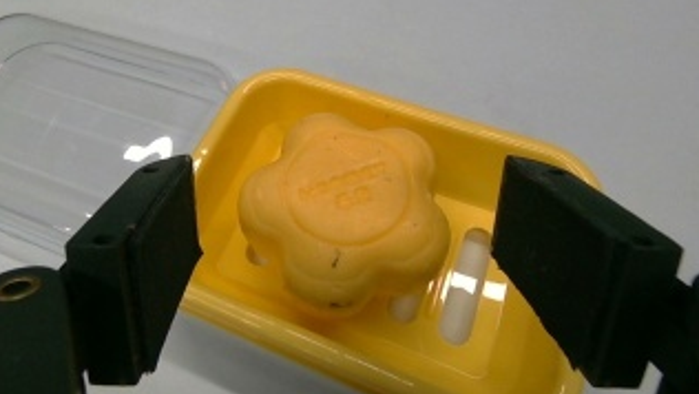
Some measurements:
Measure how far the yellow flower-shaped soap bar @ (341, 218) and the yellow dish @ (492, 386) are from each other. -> roughly 6.9 cm
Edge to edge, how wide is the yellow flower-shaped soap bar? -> roughly 5.8 cm
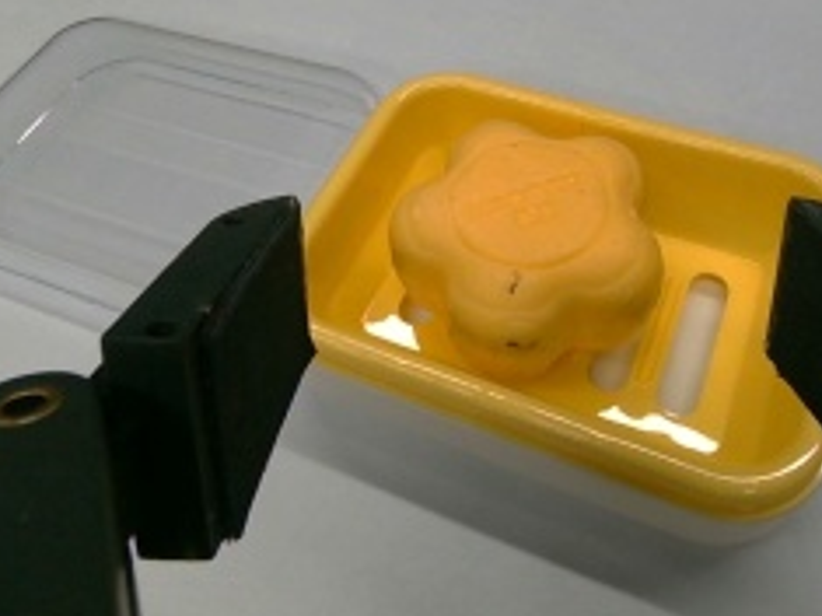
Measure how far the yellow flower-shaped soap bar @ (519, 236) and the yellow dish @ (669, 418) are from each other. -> roughly 5.8 cm
